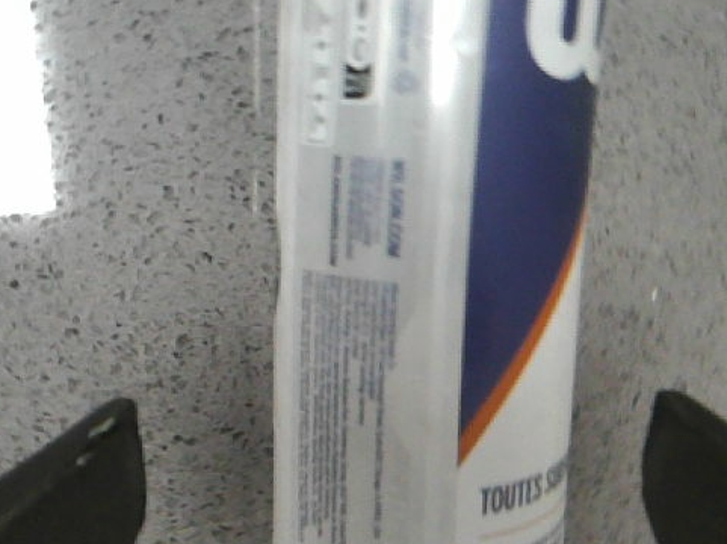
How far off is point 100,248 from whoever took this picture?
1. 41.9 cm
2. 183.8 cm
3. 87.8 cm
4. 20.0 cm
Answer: 4.
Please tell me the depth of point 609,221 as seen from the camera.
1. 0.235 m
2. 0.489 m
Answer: 1.
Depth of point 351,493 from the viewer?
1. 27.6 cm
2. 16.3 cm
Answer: 2.
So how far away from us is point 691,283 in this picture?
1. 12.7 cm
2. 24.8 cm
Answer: 2.
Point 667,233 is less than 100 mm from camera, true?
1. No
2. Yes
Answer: 1.
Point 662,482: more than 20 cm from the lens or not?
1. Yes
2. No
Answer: 2.
